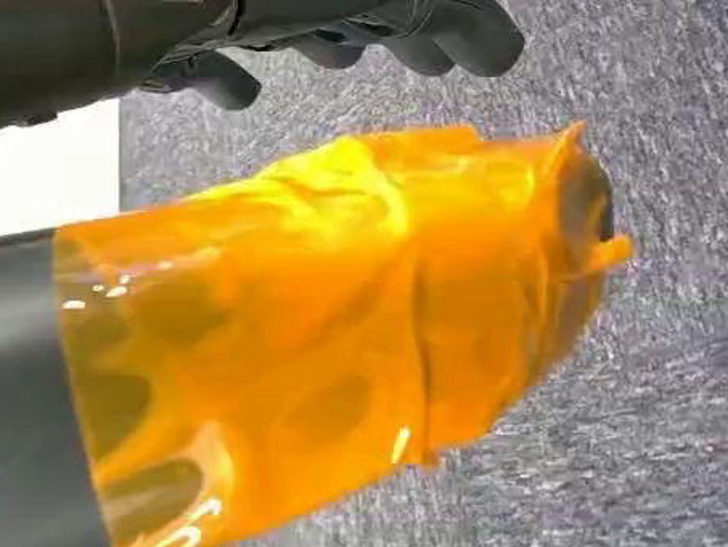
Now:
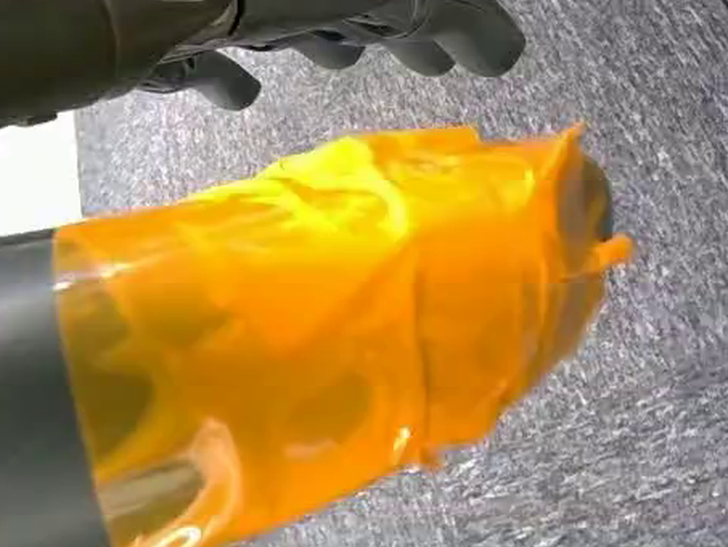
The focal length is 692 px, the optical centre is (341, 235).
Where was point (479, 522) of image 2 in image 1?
[484, 456]
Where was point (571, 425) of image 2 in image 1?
[593, 376]
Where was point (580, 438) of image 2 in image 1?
[601, 390]
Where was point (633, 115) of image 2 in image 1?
[716, 64]
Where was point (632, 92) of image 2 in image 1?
[719, 39]
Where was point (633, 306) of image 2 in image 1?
[680, 266]
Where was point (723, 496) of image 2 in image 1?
out of view
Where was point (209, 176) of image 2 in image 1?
hidden
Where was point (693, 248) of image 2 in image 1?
out of view
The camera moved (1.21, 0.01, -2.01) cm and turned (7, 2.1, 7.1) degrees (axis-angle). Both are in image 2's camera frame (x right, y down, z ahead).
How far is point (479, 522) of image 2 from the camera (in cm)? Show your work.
Same point in image 1: (484, 456)
Lens distortion: small
Without the rotation = (484, 456) rotated by (-7, -2.1, -7.1) degrees = (496, 532)
Parallax in x = 496 - 479 = 17 px
Pixels from centre = 496 - 341 = 155 px
Depth = (focal length · move right - pixels from centre · move ahead) / parallax = (692 · 1.21 - 155 · (-2.01)) / 17 = (837.32 - (-311.55)) / 17 = 1148.87 / 17 = 67.6 cm
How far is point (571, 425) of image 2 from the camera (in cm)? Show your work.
Same point in image 1: (593, 376)
Lens distortion: small
Without the rotation = (593, 376) rotated by (-7, -2.1, -7.1) degrees = (593, 432)
Parallax in x = 593 - 571 = 22 px
Pixels from centre = 593 - 341 = 252 px
Depth = (focal length · move right - pixels from centre · move ahead) / parallax = (692 · 1.21 - 252 · (-2.01)) / 22 = (837.32 - (-506.52)) / 22 = 1343.84 / 22 = 61.1 cm
